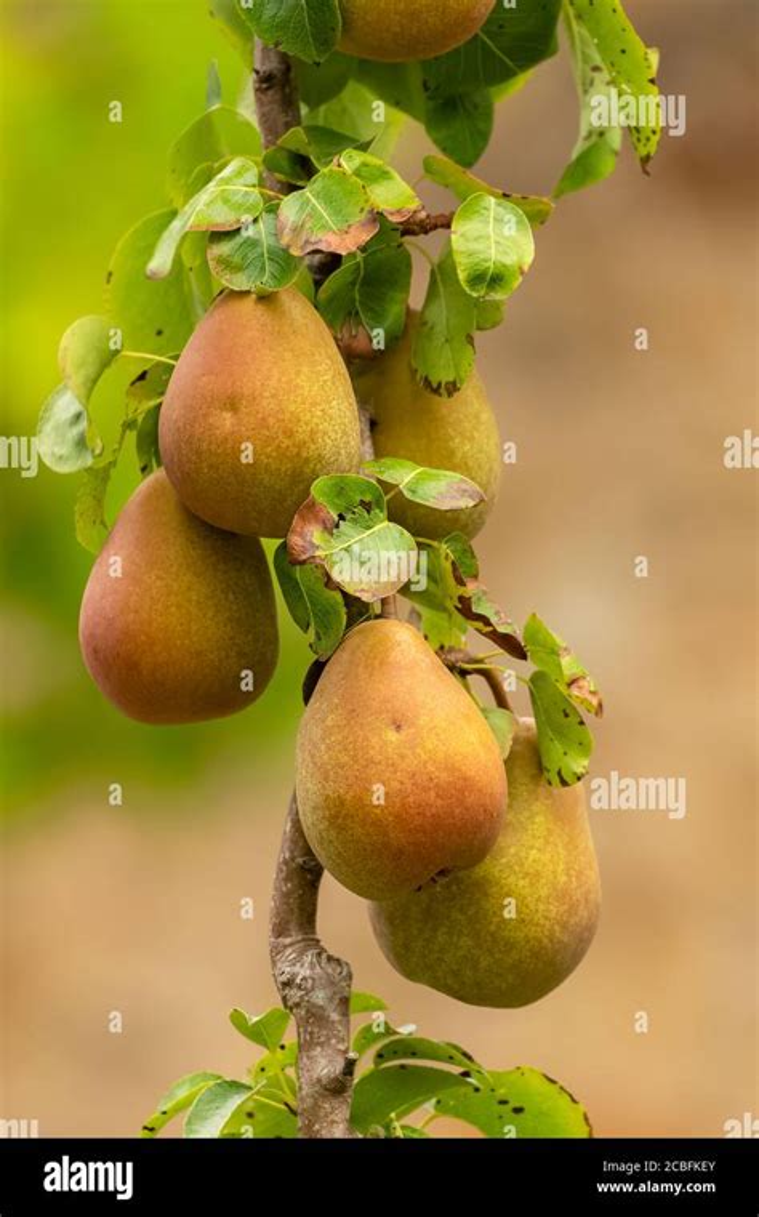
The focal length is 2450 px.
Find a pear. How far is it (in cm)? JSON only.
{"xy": [505, 900], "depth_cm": 74.6}
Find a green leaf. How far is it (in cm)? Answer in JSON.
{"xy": [516, 1105], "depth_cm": 80.0}
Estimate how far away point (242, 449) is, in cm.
69.6
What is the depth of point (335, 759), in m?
0.692
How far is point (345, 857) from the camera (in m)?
0.690
